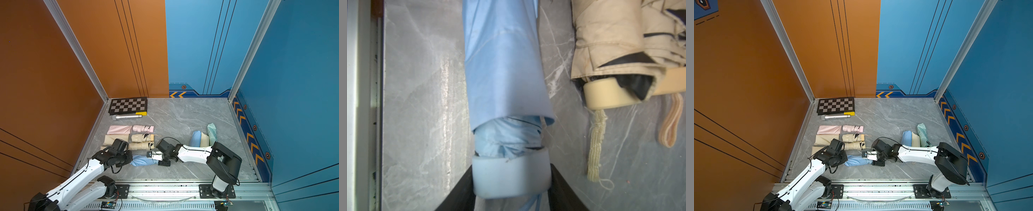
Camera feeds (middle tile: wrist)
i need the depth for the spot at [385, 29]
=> 10.8 cm
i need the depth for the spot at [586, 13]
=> 10.9 cm
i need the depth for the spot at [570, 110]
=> 13.0 cm
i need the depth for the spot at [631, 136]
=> 13.9 cm
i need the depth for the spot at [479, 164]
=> 7.0 cm
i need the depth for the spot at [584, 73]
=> 10.6 cm
